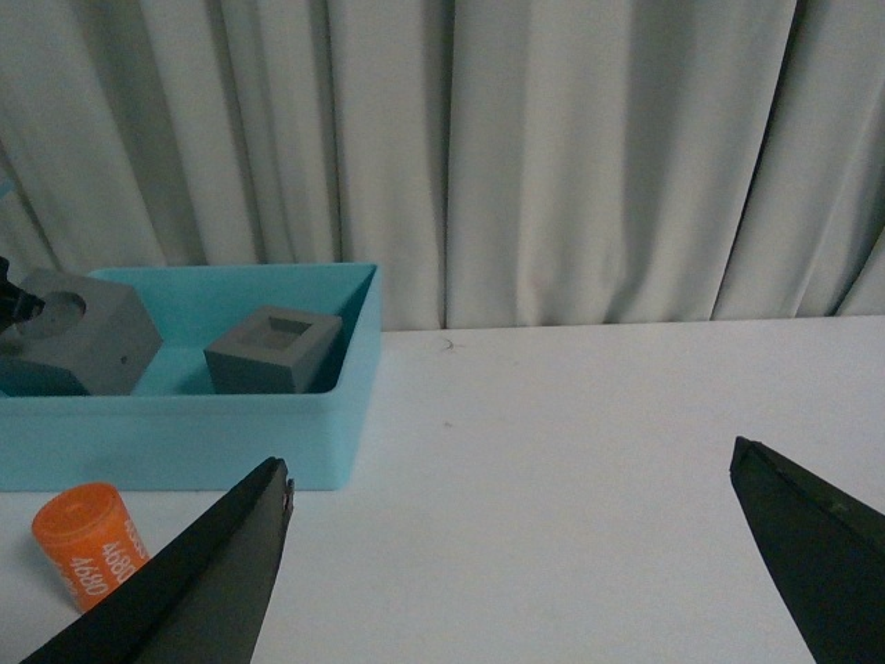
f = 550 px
required lateral move for the square-recess cube at (271, 353): left
the orange cylinder left-right relation to gripper: left
the orange cylinder vertical alignment error from the gripper axis, hand camera: down: 19 centimeters
